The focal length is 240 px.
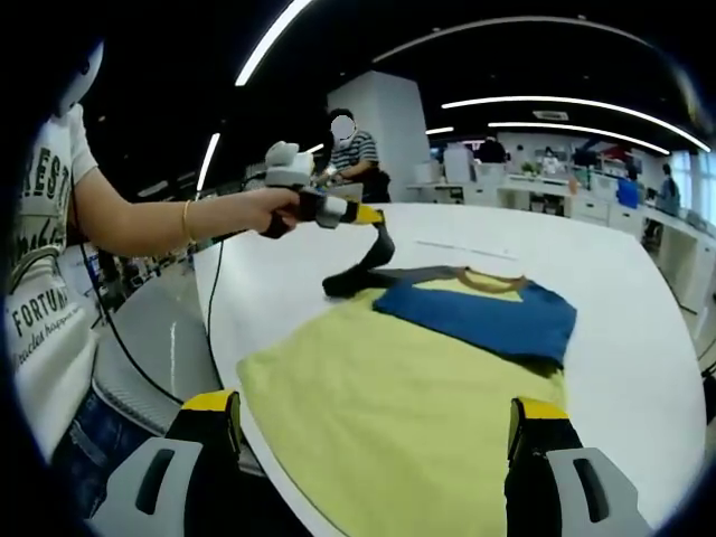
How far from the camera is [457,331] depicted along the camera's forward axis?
0.951 ft

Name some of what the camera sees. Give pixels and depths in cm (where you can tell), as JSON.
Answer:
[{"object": "white table", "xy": [628, 370]}, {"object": "garment", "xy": [414, 379], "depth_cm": 23.9}, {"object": "dark sleeve", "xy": [356, 272]}]

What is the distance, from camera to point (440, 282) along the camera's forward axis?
1.375 feet

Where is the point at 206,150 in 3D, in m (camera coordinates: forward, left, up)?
(3.211, 3.193, 2.659)

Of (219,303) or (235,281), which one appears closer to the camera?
(219,303)

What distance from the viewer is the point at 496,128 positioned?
4.25m

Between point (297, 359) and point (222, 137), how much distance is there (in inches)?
193.08

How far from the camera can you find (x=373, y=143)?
159.2 centimetres

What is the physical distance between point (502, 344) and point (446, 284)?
0.577 ft

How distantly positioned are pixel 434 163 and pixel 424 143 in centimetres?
90.0

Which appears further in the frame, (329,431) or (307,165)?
(307,165)

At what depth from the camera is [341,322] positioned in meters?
0.36

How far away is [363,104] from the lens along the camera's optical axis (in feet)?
8.30

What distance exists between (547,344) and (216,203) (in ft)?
1.46

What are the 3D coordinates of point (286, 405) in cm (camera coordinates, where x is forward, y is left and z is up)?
(22.8, 9.3, -13.2)

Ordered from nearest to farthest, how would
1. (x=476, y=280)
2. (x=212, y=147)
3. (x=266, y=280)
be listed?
1. (x=476, y=280)
2. (x=266, y=280)
3. (x=212, y=147)

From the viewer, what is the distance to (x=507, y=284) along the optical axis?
14.47 inches

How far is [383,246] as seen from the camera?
1.234 ft
